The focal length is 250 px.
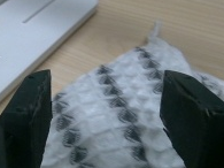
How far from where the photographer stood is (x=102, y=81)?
181 millimetres

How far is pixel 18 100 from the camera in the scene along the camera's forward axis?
7.5 centimetres

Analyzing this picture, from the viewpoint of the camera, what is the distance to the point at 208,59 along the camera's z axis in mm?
227

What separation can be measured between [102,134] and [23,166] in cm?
8.6

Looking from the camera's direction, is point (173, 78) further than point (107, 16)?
No

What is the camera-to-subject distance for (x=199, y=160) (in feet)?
0.253

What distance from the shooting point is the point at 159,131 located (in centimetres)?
15.5

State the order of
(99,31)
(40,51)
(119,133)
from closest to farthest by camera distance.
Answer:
(119,133) → (40,51) → (99,31)

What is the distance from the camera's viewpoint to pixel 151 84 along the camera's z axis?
17.8 cm

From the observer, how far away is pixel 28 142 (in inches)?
2.76

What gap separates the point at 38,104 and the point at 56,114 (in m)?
0.091

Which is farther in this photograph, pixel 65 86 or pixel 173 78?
pixel 65 86

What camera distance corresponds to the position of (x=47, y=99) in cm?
8.9

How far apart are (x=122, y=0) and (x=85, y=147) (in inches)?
7.34

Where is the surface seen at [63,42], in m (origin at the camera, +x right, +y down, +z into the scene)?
(-0.045, -0.039, 0.227)

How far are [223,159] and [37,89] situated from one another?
0.198ft

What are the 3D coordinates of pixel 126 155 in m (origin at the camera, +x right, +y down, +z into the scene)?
(0.008, 0.041, 0.148)
